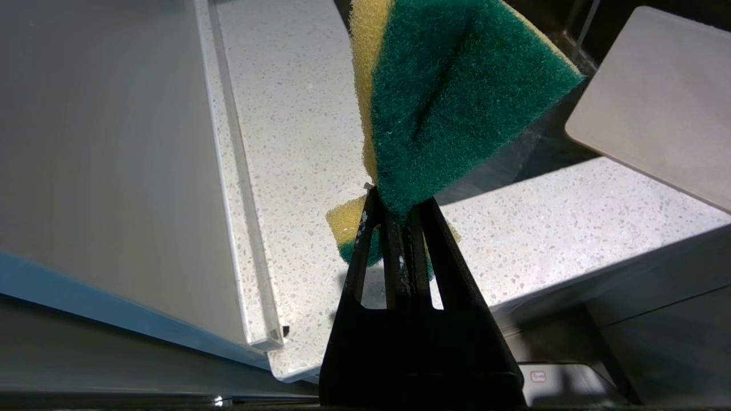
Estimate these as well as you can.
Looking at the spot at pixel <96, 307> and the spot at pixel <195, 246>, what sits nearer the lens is the spot at pixel <96, 307>.
